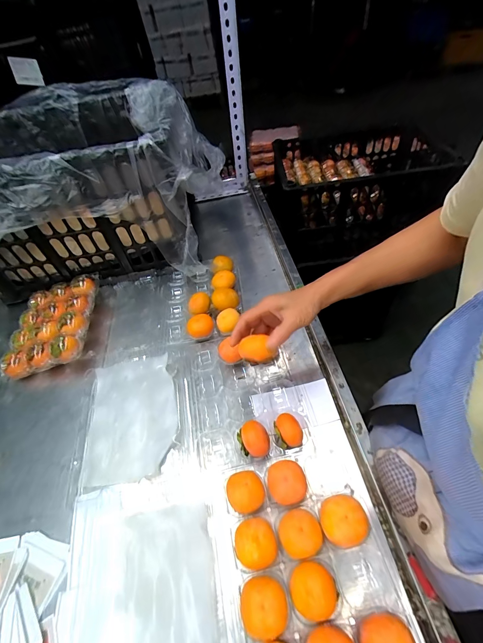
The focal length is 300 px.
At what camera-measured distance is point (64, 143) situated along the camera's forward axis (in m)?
0.734

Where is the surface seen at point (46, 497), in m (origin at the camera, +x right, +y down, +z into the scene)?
(-0.279, 0.252, 0.428)

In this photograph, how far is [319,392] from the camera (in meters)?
0.479

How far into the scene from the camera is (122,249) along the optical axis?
2.133ft

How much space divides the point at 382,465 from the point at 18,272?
77.5cm

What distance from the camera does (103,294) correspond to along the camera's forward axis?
0.709 meters

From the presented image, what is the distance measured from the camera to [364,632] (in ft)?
0.950

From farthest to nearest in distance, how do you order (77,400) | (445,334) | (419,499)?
(77,400) → (419,499) → (445,334)

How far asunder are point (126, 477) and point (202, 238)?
0.578m

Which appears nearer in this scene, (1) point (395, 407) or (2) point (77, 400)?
(1) point (395, 407)

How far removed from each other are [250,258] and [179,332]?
0.825ft

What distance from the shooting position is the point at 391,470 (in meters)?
0.326

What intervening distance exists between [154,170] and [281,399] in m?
0.439

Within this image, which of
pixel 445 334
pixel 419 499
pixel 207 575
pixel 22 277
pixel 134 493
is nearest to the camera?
pixel 445 334

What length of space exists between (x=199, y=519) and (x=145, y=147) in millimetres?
559

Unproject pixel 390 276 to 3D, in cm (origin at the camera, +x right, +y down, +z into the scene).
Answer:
(20.2, -6.0, 40.7)

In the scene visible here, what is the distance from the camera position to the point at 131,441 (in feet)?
1.541

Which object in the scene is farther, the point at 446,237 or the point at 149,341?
the point at 149,341

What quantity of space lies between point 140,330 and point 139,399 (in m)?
0.167

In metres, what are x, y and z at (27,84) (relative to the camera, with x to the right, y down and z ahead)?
(-0.608, -0.673, 0.852)

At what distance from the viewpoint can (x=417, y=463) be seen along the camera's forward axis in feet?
0.977

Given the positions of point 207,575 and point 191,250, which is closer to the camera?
point 207,575

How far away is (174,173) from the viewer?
0.520 metres
